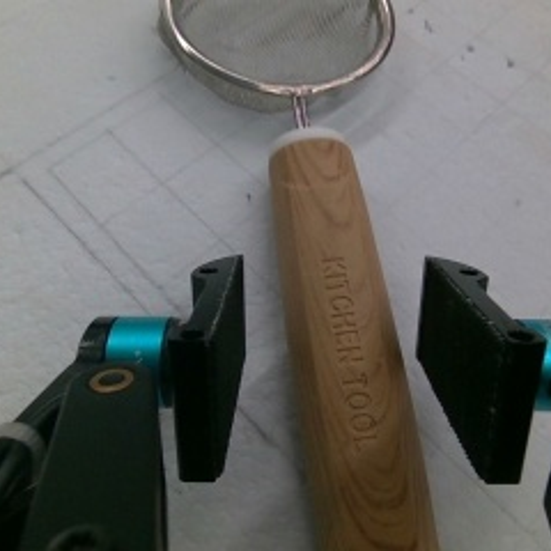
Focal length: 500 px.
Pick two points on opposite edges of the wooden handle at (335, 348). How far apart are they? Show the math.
Physical size ≈ 2.2 cm
Opposite edges: (291, 355), (395, 339)
Apparent size = √((395 − 291)² + (355 − 339)²) = 105 px
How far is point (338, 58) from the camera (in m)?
0.16
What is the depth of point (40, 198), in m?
0.13
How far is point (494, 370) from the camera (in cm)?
7.1
